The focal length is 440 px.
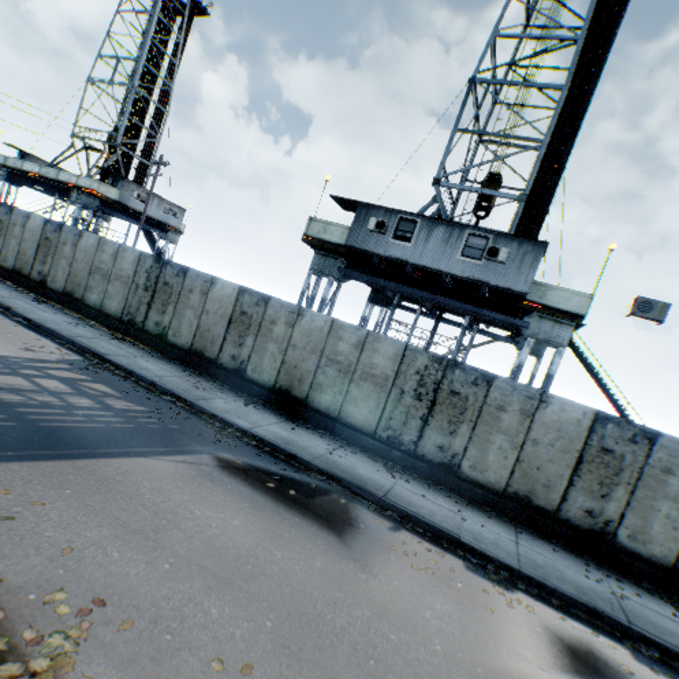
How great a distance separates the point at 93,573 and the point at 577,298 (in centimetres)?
1622

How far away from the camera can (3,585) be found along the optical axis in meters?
4.10

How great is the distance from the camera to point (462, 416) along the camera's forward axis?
12.2 metres

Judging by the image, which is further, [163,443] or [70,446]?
[163,443]

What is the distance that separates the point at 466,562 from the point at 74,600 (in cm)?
702

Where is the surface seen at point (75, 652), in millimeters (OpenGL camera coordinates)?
(-2404, -2856, -3748)

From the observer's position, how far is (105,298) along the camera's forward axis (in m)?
17.1

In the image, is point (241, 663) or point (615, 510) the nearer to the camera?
point (241, 663)

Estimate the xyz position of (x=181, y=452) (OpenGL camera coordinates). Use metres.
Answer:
(-3.26, -2.34, -8.69)

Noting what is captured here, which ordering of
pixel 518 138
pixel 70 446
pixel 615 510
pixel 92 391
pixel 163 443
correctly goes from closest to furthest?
pixel 70 446 < pixel 163 443 < pixel 92 391 < pixel 615 510 < pixel 518 138

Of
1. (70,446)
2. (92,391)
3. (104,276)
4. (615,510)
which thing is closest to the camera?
(70,446)

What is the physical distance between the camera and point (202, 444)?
9525 mm

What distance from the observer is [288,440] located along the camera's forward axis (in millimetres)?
11408

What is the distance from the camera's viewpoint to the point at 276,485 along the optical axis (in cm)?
887

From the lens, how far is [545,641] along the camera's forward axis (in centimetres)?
699

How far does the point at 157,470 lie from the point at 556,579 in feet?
26.4

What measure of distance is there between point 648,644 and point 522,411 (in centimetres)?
511

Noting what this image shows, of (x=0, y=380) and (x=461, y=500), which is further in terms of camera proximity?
(x=461, y=500)

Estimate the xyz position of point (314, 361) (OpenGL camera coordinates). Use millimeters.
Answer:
(-816, -715, -13815)

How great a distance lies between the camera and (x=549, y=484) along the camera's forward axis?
450 inches

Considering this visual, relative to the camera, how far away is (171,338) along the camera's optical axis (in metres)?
15.8

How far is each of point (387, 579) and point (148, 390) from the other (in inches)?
324

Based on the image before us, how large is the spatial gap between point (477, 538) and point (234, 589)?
606 cm
